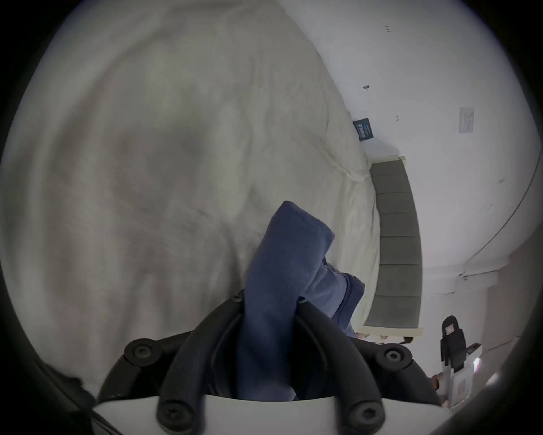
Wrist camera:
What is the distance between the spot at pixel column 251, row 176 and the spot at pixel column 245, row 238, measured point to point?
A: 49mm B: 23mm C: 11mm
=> A
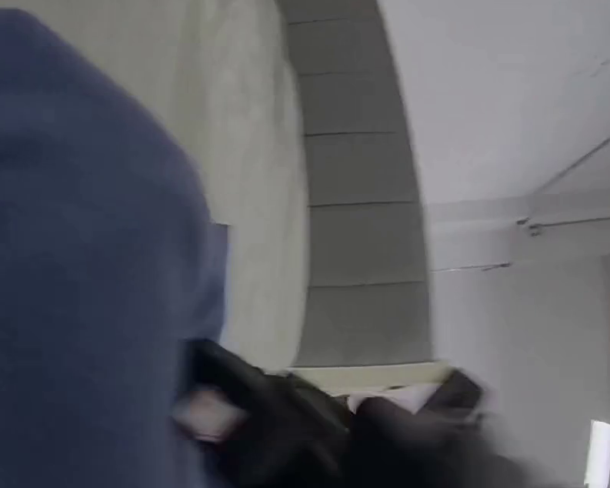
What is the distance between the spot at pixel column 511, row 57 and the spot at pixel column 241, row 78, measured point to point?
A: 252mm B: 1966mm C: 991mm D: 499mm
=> B
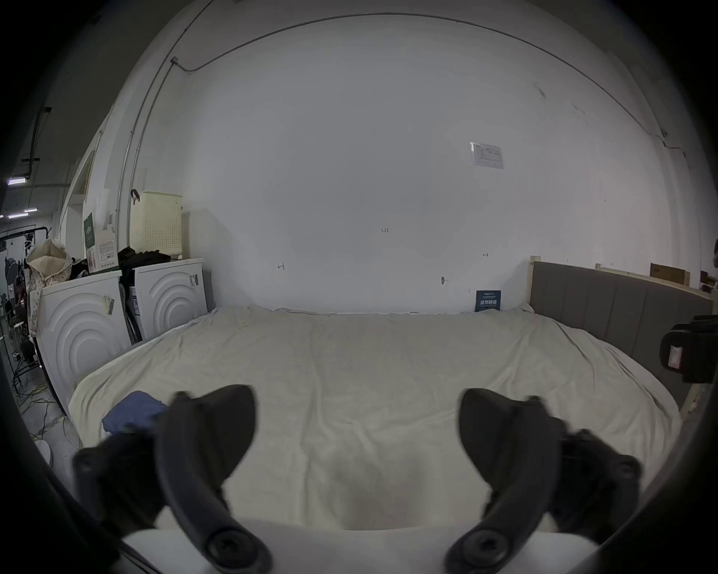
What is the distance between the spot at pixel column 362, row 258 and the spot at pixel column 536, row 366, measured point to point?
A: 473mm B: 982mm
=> B
